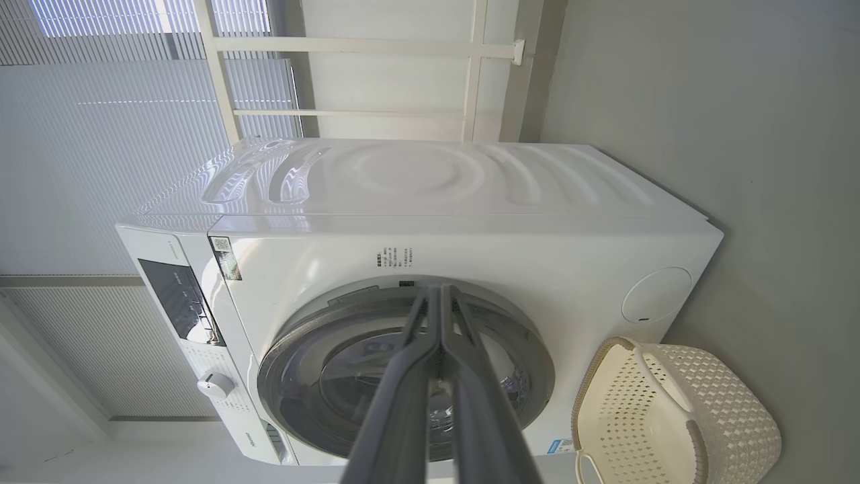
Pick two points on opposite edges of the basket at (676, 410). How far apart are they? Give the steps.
True span: about 27.7 cm
Edge pixels: (574, 410), (765, 410)
Span in pixels = 765 - 574 = 191 px
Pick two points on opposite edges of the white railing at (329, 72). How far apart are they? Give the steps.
True span: about 78.4 cm
Edge pixels: (210, 72), (480, 72)
Span in pixels = 480 - 210 = 270 px
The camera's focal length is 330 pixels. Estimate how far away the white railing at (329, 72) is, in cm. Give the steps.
Depth = focal length * true span / span in pixels = 330 * 78.4 / 270 = 95.8 cm
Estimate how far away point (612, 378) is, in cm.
55.2
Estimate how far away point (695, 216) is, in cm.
45.4
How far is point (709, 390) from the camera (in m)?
0.384
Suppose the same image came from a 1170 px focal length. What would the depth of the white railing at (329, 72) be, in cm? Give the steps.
Depth = focal length * true span / span in pixels = 1170 * 78.4 / 270 = 339.7 cm
